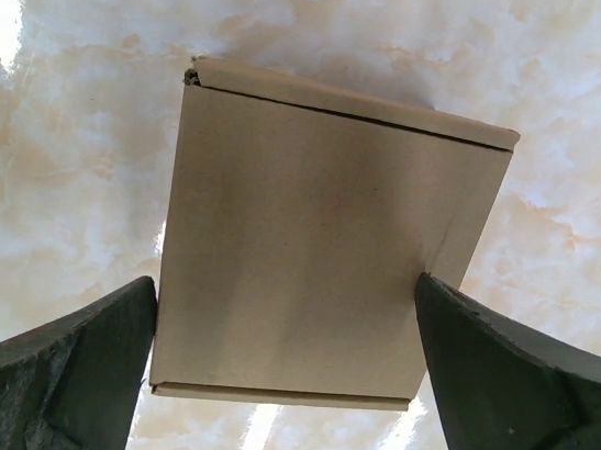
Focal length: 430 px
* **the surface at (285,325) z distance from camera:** 14.6 centimetres
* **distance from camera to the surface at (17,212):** 18.0 centimetres
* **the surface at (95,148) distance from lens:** 17.5 centimetres
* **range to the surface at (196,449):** 24.5 centimetres
